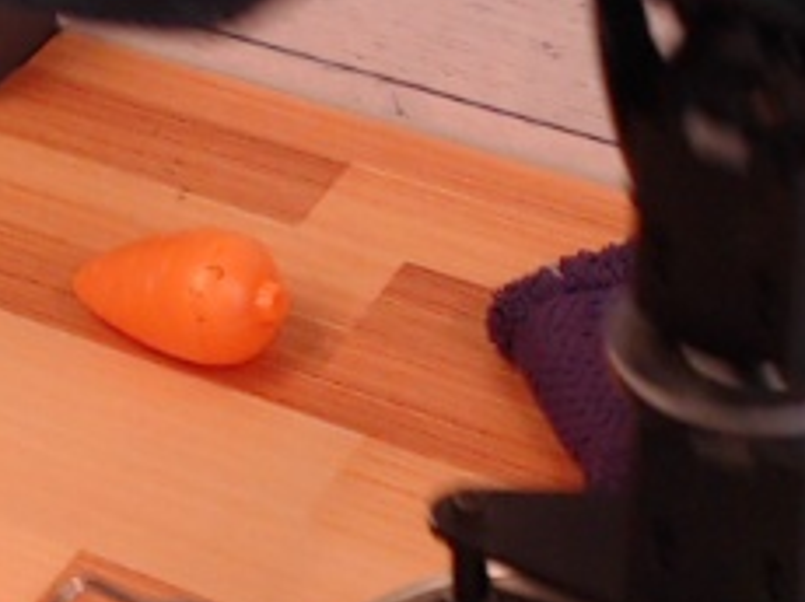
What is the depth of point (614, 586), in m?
0.316
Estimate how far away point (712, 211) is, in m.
0.269
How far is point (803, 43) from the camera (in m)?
0.280
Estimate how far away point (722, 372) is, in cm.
27.9
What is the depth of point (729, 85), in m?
0.271
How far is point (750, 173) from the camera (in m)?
0.261
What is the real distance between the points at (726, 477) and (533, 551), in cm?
4.2
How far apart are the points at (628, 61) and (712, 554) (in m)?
0.071
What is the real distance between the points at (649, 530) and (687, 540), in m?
0.006
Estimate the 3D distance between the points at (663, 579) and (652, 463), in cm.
2.0
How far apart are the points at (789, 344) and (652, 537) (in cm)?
4.4
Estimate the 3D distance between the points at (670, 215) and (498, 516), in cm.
7.2
